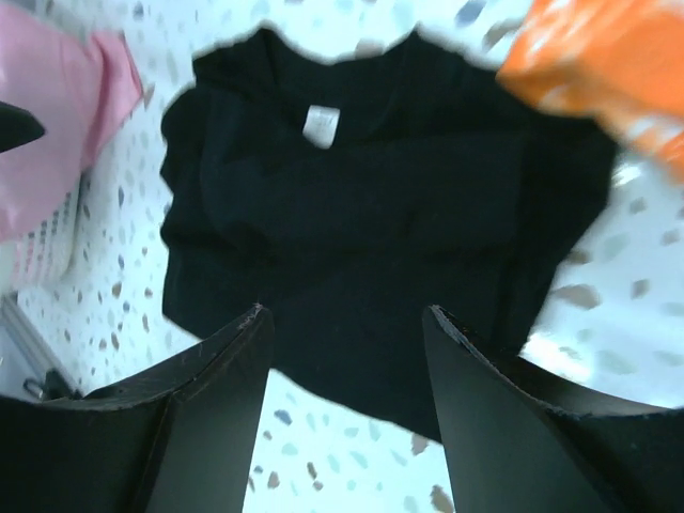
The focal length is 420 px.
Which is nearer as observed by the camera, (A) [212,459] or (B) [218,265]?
(A) [212,459]

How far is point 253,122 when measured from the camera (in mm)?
263

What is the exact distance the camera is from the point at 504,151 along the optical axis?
188 mm

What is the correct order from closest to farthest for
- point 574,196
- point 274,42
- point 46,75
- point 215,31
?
point 574,196
point 274,42
point 215,31
point 46,75

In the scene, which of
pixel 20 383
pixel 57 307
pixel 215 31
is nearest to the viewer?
pixel 215 31

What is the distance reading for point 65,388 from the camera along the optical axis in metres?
0.589

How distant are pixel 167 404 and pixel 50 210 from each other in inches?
19.61

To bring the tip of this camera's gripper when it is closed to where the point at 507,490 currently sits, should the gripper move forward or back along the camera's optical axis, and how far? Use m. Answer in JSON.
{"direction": "back", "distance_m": 0.078}

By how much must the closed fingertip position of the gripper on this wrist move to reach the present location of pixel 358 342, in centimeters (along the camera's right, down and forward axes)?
(0.6, 3.2, 11.7)

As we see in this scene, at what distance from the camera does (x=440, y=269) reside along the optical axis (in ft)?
0.736

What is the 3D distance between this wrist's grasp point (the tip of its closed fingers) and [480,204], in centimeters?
8.5

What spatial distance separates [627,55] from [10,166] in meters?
0.503

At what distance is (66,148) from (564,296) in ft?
1.594

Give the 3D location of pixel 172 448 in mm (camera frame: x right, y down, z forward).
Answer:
(-28, 29, 66)

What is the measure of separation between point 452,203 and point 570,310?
0.285 ft

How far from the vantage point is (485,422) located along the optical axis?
3.20 inches

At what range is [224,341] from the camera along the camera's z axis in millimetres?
107

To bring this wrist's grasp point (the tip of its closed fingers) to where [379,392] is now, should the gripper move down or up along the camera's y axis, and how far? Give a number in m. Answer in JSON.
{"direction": "down", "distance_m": 0.064}

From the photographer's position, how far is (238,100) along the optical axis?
0.278 meters

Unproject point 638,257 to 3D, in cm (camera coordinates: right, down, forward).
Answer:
(13.6, -0.3, 19.6)

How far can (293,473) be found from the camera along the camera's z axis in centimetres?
35.2

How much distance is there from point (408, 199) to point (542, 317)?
99 mm

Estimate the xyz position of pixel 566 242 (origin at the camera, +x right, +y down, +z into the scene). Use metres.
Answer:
(0.108, -0.011, 0.208)

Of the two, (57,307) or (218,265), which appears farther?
(57,307)

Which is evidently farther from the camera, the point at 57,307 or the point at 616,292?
the point at 57,307

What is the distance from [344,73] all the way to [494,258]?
0.509 feet

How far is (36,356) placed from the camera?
638 mm
